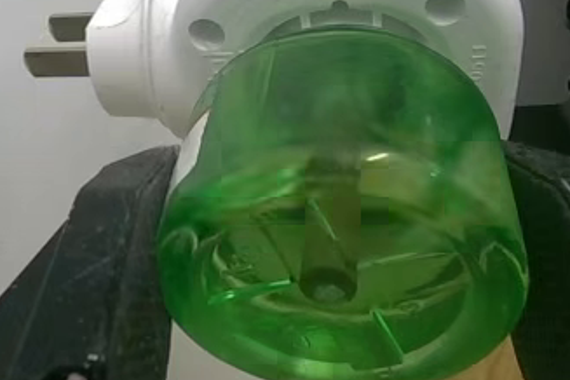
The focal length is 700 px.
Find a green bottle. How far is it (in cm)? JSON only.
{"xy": [340, 251], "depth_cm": 7.2}
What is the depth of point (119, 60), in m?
0.10
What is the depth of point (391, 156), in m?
0.07
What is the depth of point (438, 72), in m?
0.08
